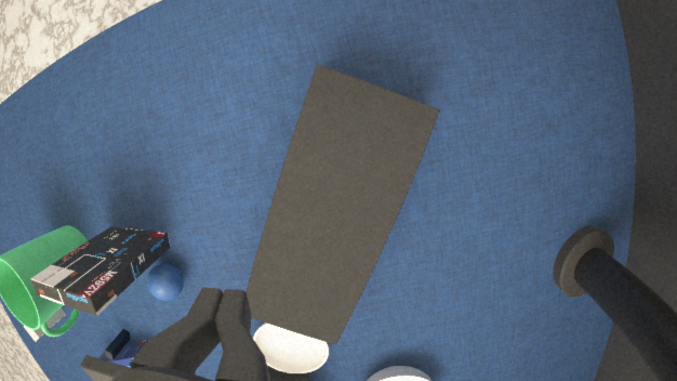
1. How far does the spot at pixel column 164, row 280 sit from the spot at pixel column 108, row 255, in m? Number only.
0.07
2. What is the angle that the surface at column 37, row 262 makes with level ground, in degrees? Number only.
87
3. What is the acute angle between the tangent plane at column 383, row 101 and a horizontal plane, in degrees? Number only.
0
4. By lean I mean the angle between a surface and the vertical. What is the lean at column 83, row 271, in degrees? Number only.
0
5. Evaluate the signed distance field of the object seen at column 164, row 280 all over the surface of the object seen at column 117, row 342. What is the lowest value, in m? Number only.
0.14
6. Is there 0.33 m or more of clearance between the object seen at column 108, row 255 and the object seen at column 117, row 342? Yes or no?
No
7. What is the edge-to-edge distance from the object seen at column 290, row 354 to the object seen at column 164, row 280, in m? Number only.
0.10
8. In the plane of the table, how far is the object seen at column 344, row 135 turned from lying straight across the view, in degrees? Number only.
71
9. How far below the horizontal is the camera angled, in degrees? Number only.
73
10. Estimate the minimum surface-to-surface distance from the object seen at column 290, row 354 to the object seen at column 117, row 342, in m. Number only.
0.21
